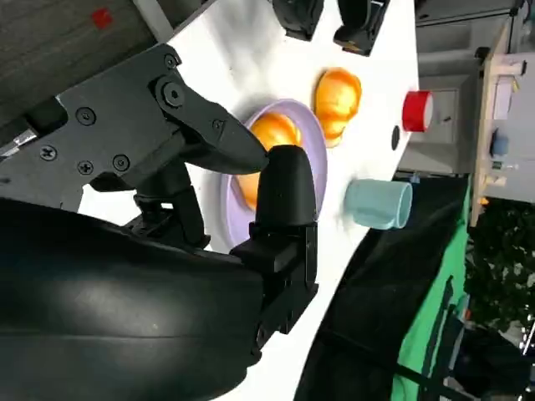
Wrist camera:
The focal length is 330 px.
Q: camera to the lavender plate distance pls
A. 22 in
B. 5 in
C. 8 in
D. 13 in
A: D
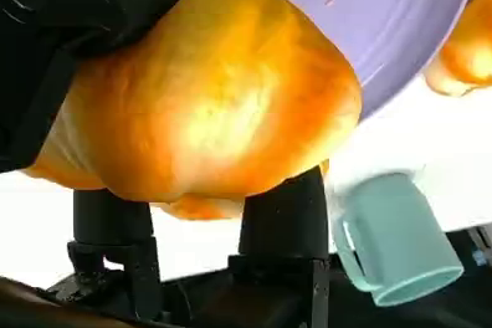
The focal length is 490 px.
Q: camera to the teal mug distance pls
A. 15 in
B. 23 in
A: A
